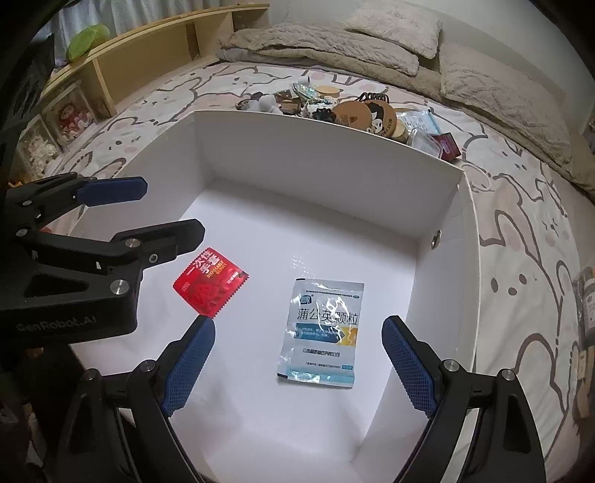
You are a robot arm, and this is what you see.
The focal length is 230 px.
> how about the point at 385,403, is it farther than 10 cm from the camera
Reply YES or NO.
YES
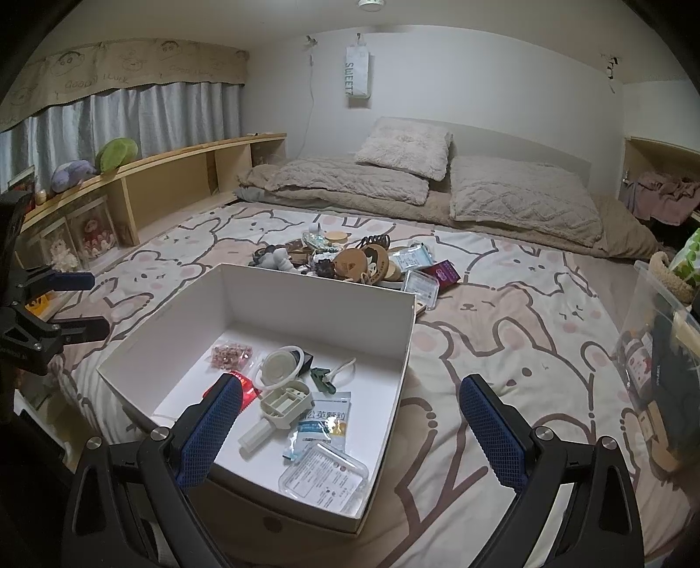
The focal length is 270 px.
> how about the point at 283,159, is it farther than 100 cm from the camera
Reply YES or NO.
YES
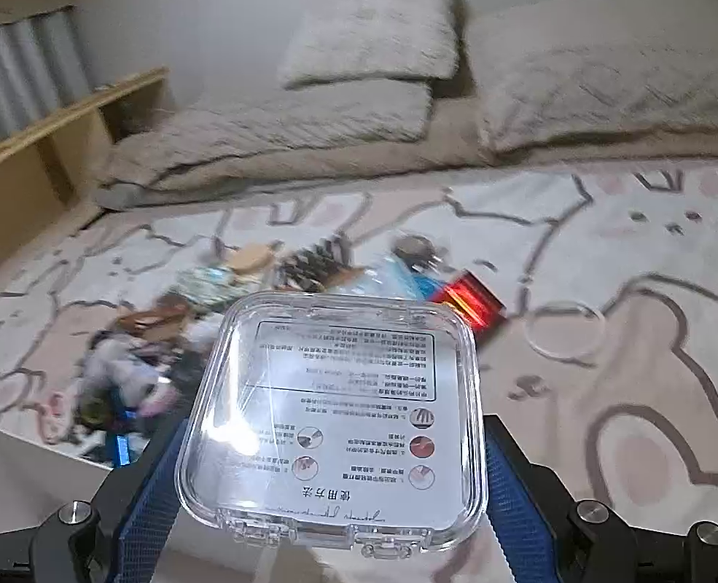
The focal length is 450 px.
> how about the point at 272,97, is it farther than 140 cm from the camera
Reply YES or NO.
NO
